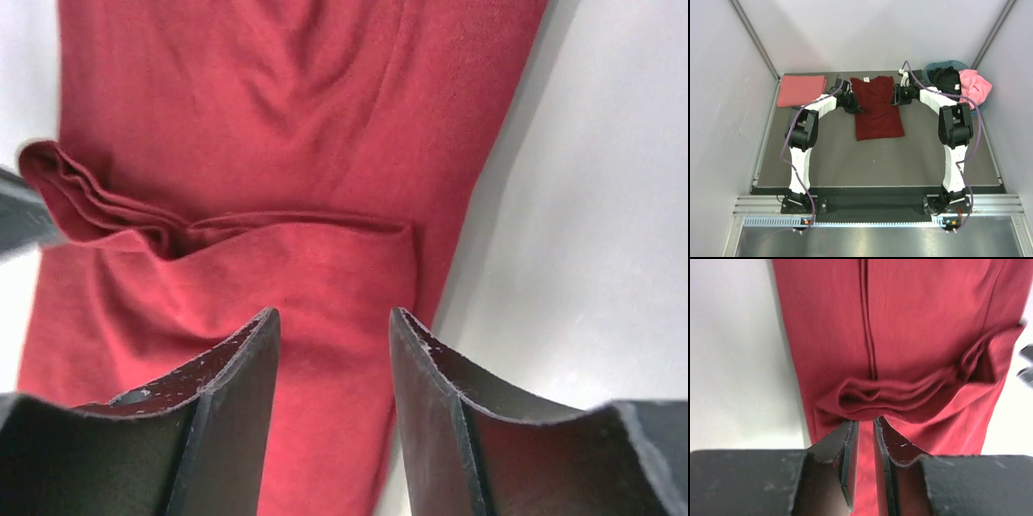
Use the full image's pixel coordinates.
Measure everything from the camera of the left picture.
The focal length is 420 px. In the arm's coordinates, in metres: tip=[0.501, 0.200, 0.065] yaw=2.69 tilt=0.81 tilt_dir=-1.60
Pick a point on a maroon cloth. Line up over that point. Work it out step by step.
Maroon cloth: pixel (269, 118)
Where the gripper would land: (357, 302)
Gap right in the picture ≈ -0.045 m
Gap up in the picture ≈ 0.076 m
Picture right, in the arm's axes = (cos(yaw), sin(yaw)) = (cos(2.69), sin(2.69)) = (-0.900, 0.436)
Picture up, in the arm's axes = (-sin(yaw), cos(yaw)) = (-0.436, -0.900)
Move = gap right · picture right + gap up · picture up = -0.045 · (-0.900, 0.436) + 0.076 · (-0.436, -0.900) = (0.007, -0.088) m
Target = tip + move = (0.501, 0.200) + (0.007, -0.088) = (0.508, 0.112) m
Length of the move = √(0.007² + (-0.088)²) = 0.088 m
Lined up before moving (within 0.02 m)? 0.088 ≥ 0.02, so no
